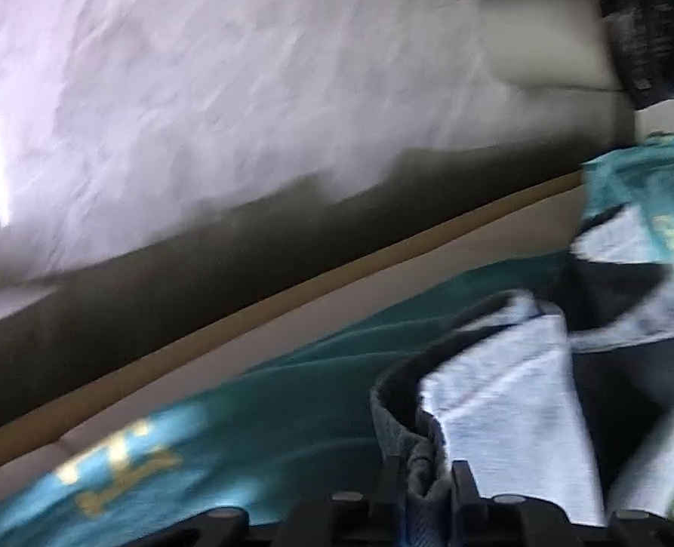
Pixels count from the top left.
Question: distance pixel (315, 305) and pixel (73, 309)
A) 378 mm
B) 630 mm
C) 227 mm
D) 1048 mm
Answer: C

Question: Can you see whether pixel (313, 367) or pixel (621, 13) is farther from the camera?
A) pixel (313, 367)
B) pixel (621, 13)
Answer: B

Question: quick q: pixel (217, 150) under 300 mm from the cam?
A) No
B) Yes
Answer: A

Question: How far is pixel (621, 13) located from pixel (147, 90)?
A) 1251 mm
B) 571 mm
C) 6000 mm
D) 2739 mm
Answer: B

